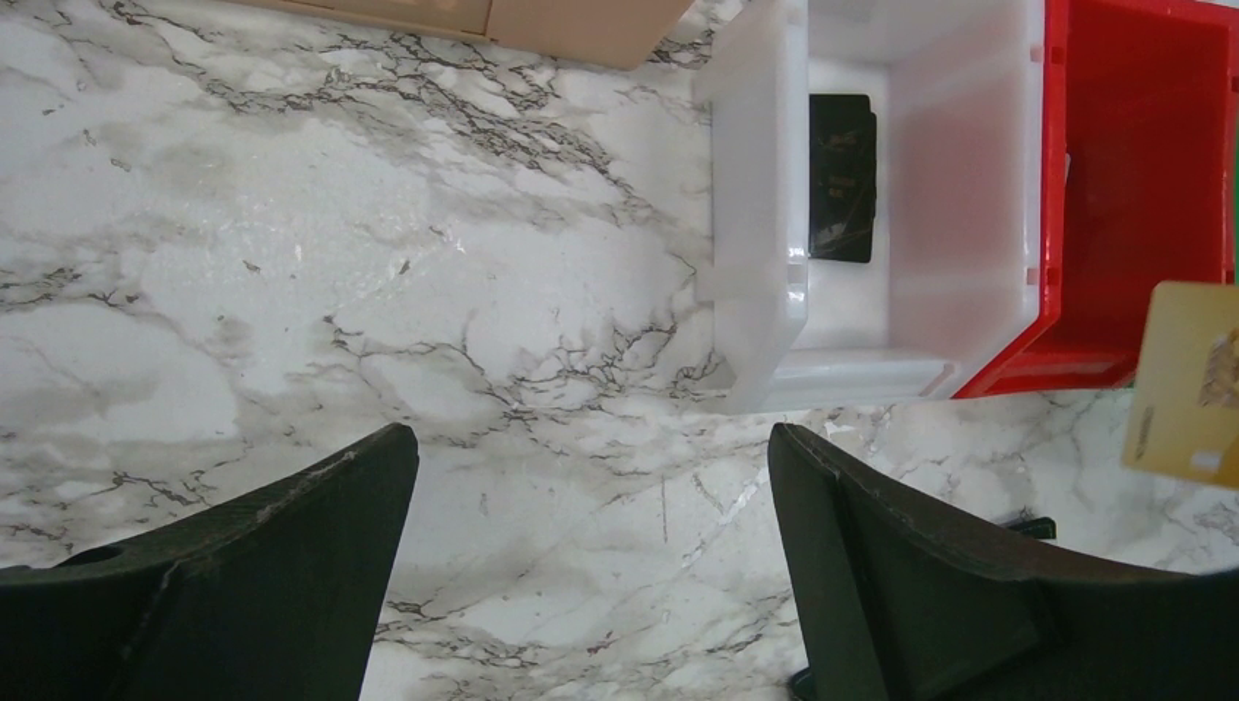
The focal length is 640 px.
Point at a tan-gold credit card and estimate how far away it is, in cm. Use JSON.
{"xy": [1181, 446], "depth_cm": 26.1}
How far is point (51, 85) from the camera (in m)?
0.218
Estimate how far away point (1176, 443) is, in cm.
26.2
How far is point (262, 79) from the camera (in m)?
0.237
